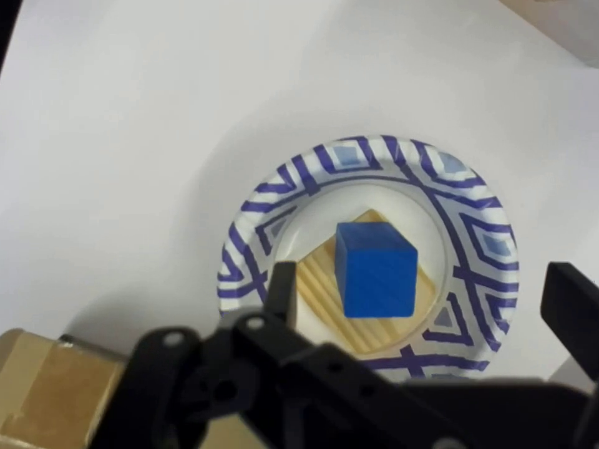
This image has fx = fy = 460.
From the lens, pixel (402, 127) is about 24.1 cm away.
Relative to the camera, pixel (62, 42) sits at a depth of 23.2 cm.
The real-world distance between pixel (541, 375) and pixel (62, 42) is approximately 32.4 cm.
From the viewpoint of this photo, pixel (412, 163) is 21.3 cm away.
From the viewpoint of this photo, pixel (450, 119) is 24.0 cm away.
